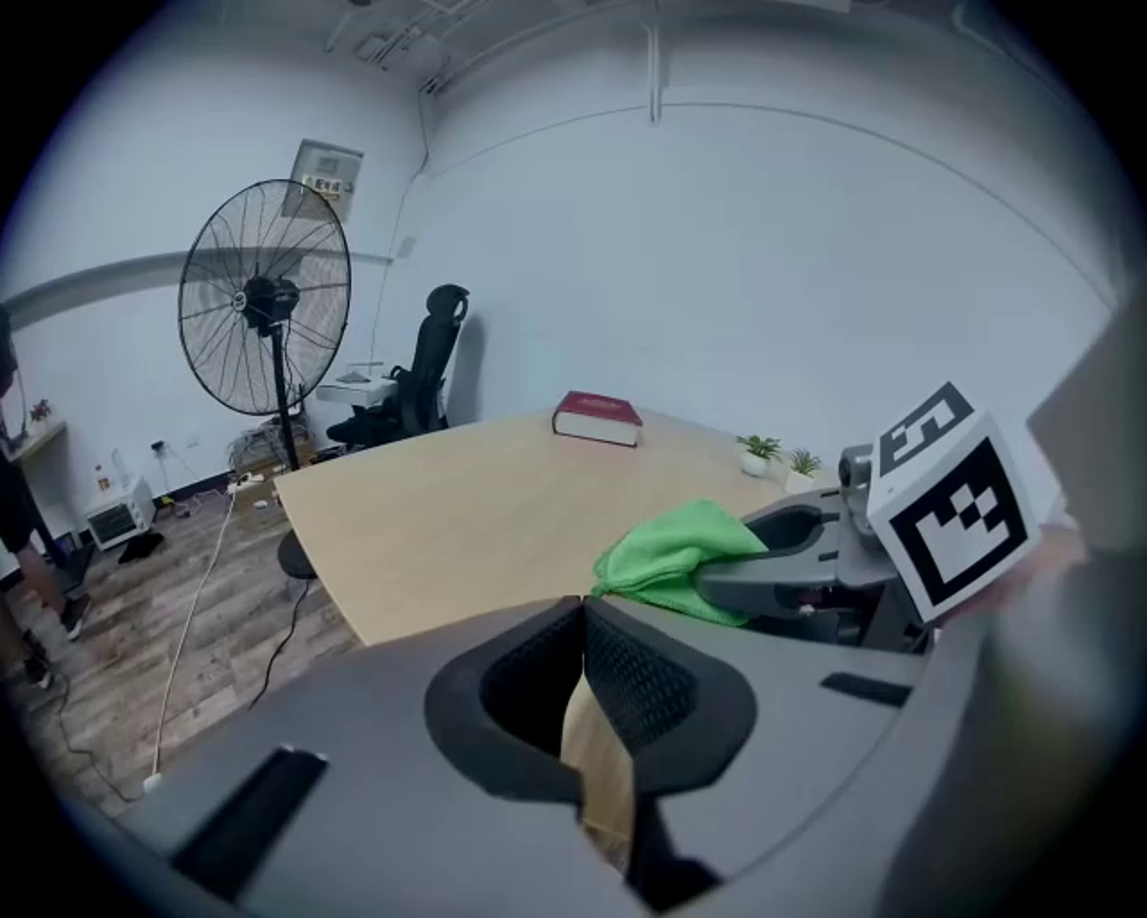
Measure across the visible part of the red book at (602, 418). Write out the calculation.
Actual size ≈ 16.8 cm
Endpoints: (556, 410), (640, 425)
Size in the image = sqrt((640 - 556)^2 + (425 - 410)^2) = 85 px
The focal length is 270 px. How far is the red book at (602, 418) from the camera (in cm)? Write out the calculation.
Depth = focal length * actual size / size in the image = 270 * 16.8 / 85 = 53.4 cm
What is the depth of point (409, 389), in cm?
114.8
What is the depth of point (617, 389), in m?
1.11
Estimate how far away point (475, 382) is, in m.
1.49
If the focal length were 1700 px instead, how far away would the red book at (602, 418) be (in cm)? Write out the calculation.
Depth = focal length * actual size / size in the image = 1700 * 16.8 / 85 = 336.0 cm
